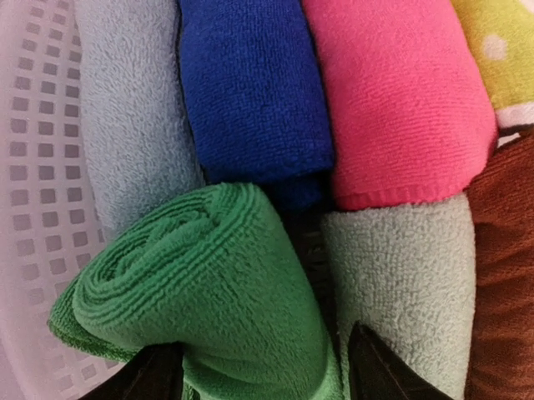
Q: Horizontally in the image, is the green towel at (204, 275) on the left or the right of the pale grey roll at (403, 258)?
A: left
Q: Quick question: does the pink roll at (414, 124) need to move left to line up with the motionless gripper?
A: yes
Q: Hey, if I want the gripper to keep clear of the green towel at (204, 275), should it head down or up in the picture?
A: down
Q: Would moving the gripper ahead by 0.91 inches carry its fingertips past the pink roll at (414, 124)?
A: yes
